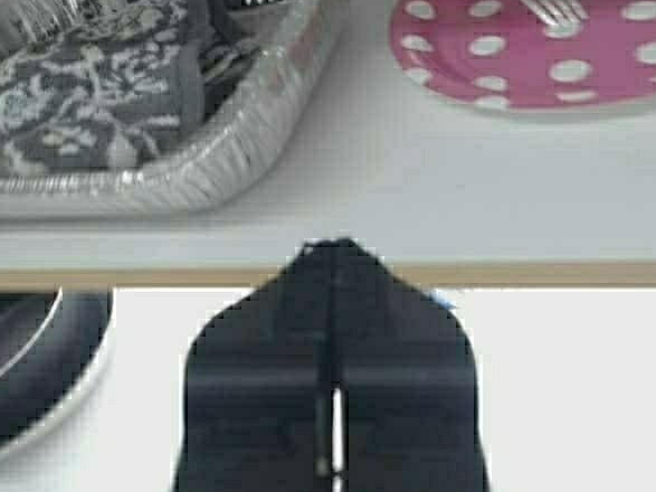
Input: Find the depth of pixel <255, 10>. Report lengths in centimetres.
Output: Roughly 51.2 centimetres.
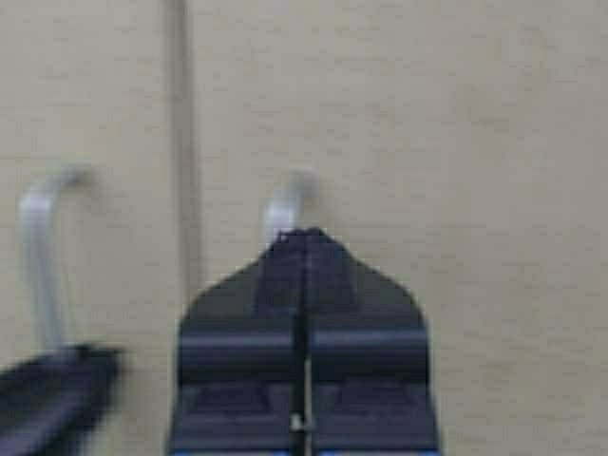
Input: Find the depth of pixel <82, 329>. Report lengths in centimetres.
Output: Roughly 21.7 centimetres.
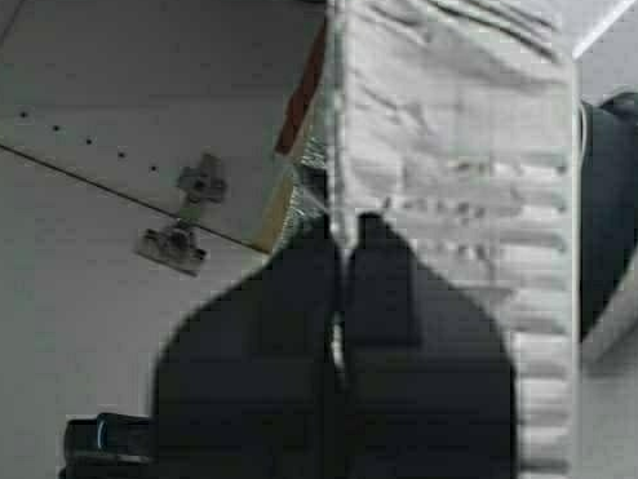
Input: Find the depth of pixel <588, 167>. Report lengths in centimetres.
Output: Roughly 61.0 centimetres.
